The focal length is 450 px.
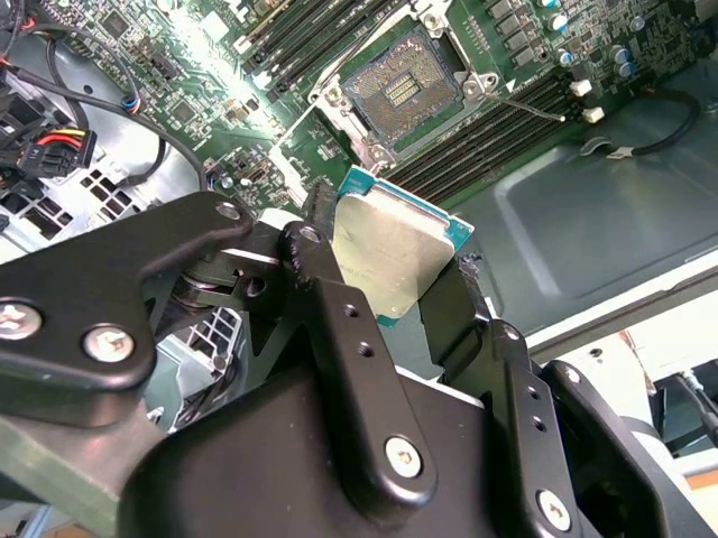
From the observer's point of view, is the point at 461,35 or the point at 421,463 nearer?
the point at 421,463

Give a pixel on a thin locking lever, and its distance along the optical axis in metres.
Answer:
[527, 107], 0.279 metres

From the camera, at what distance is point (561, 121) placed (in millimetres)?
284

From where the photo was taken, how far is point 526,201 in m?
0.283

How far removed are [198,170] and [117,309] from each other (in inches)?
9.82

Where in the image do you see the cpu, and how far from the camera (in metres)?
(393, 252), 0.143 metres

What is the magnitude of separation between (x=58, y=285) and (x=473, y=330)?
0.323 feet

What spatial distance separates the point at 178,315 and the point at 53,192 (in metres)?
0.233

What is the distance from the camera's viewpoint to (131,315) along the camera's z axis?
67 millimetres

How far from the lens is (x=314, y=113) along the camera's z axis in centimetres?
28.6

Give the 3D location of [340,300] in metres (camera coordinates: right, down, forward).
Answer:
(-0.003, 0.007, 0.089)

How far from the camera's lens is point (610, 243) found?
0.718ft

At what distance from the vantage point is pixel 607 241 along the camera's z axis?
0.726ft

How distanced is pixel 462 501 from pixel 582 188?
0.777ft

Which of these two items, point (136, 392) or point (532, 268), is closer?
point (136, 392)

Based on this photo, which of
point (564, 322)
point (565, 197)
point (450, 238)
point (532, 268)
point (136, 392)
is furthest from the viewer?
point (565, 197)

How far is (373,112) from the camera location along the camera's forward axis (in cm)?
28.1

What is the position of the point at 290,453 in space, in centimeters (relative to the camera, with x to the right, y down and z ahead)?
(-1.0, 2.7, 6.4)

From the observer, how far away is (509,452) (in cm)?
7.8
